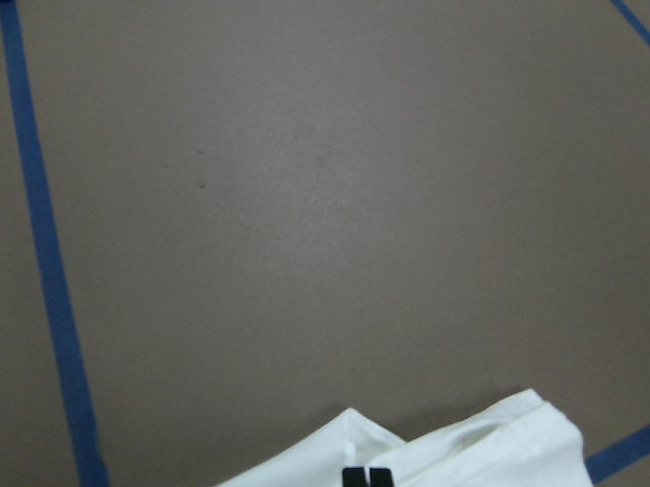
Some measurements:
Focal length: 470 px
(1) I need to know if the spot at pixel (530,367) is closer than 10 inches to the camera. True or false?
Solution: True
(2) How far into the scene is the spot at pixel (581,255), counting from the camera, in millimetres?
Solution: It's about 246 millimetres away.
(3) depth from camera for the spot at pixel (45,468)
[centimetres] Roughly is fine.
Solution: That's 17 centimetres.
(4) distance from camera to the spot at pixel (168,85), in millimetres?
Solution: Roughly 262 millimetres from the viewpoint.
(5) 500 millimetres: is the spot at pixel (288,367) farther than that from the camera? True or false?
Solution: False
